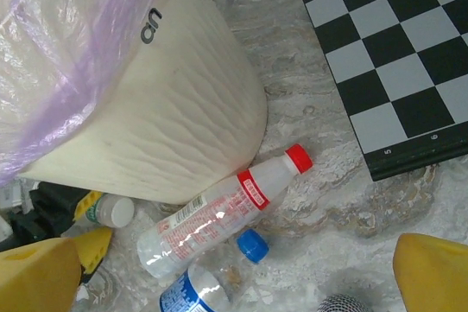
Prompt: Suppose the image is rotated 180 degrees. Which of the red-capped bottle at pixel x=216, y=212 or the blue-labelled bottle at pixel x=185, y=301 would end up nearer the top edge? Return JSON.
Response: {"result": "the blue-labelled bottle"}

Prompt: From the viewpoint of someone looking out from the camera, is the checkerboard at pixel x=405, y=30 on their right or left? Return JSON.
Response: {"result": "right"}

